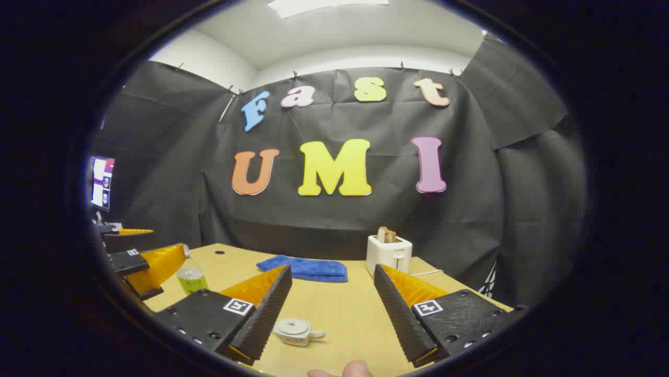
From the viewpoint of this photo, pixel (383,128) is 79 cm away.
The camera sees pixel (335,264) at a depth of 64 cm.
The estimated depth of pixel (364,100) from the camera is 84 cm.
